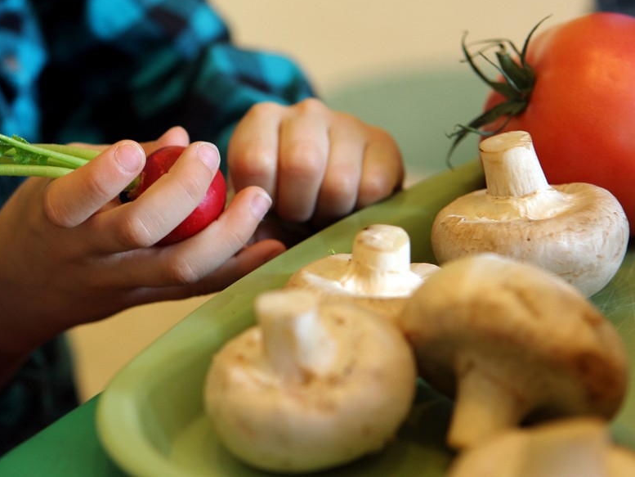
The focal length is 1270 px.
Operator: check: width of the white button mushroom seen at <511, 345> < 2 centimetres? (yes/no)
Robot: no
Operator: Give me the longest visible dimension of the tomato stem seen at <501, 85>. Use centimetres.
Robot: The actual length of the tomato stem seen at <501, 85> is close to 5.2 centimetres.
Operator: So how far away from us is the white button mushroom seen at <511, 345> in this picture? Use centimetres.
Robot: The depth of the white button mushroom seen at <511, 345> is 25.4 centimetres.
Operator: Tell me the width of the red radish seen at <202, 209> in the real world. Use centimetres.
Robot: To fit around the red radish seen at <202, 209>, the fingers should spread 2.8 centimetres.
